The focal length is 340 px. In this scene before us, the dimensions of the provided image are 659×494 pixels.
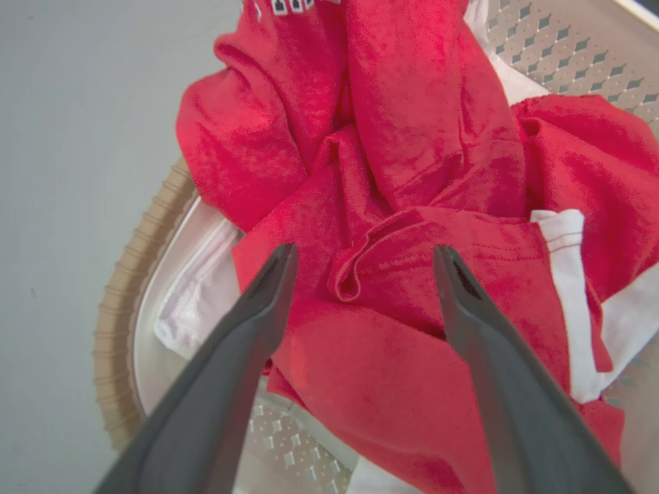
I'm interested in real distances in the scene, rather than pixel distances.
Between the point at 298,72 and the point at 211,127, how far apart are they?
0.139 feet

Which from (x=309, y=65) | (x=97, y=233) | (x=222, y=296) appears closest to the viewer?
(x=309, y=65)

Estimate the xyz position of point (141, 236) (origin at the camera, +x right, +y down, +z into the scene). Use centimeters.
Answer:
(-7.0, -0.4, 13.0)

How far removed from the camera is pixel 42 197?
30.1cm

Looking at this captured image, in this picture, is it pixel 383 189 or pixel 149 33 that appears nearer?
pixel 383 189

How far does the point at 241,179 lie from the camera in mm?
141

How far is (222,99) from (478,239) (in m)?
0.115

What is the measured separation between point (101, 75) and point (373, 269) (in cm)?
32.5

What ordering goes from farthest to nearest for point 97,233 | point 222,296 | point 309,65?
point 97,233
point 222,296
point 309,65

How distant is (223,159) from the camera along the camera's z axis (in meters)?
0.133

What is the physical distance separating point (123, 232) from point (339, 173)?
0.770 feet

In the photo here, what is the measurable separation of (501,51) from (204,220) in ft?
0.726

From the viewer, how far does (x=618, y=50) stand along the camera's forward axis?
16.8 centimetres

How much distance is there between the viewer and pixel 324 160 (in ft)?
0.494

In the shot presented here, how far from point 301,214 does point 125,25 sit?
306mm

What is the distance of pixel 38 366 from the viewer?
29.4cm

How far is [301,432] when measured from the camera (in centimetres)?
17.4

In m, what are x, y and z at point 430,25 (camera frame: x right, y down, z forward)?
(0.041, -0.090, 0.128)

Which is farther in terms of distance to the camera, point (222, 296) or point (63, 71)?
point (63, 71)

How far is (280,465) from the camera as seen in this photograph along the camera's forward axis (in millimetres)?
149

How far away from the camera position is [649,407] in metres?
0.146

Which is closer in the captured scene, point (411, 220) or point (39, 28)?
point (411, 220)

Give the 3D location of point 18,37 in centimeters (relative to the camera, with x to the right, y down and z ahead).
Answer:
(-29.2, -19.6, 31.0)
